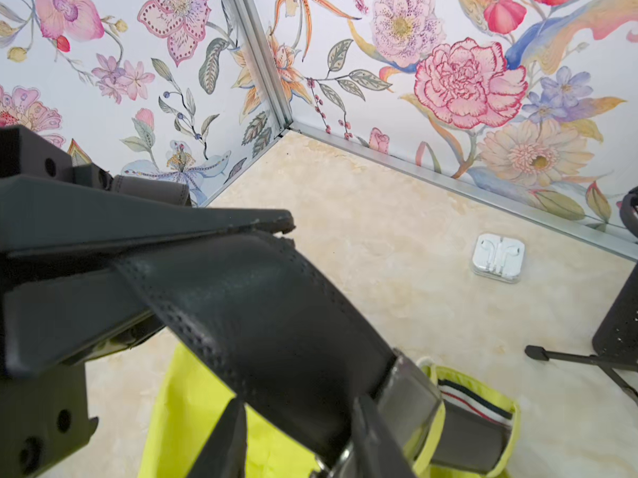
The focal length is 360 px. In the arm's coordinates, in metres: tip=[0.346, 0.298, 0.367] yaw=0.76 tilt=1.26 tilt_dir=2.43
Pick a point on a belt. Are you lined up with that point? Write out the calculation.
Belt: at (269, 332)
Spot straight below the gripper: (300, 420)
Error right in the image ~ -0.002 m
Error up in the image ~ 0.011 m
Image right, in the arm's axes = (cos(yaw), sin(yaw)) = (cos(0.76), sin(0.76)) = (0.725, 0.689)
Image up, in the arm's axes = (-sin(yaw), cos(yaw)) = (-0.689, 0.725)
Move = error right * image right + error up * image up = -0.002 * (0.725, 0.689) + 0.011 * (-0.689, 0.725) = (-0.009, 0.007) m
New position = tip + move = (0.346, 0.298) + (-0.009, 0.007) = (0.337, 0.305) m
Distance to move = sqrt((-0.009)**2 + 0.007**2) = 0.011 m
Lined up (within 0.02 m)? 0.011 < 0.02, so yes
